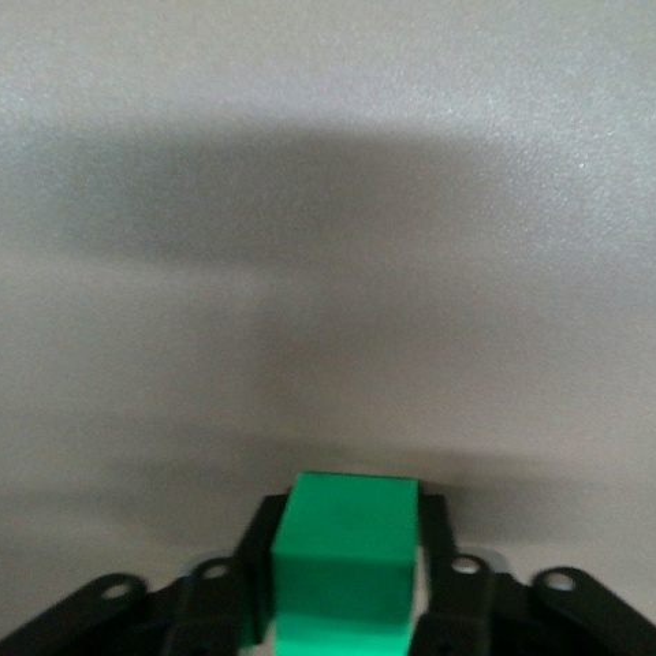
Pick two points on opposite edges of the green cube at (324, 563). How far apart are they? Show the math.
True size ≈ 3.4 cm
Endpoints: (272, 563), (416, 563)
Apparent size = 416 - 272 = 144 px
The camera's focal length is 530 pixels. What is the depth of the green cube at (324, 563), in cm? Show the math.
Depth = focal length × true size / apparent size = 530 × 3.4 / 144 = 12.5 cm
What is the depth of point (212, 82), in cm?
12.9
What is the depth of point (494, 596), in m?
0.108
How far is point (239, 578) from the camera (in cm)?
11.4
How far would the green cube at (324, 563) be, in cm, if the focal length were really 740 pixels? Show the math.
Depth = focal length × true size / apparent size = 740 × 3.4 / 144 = 17.5 cm
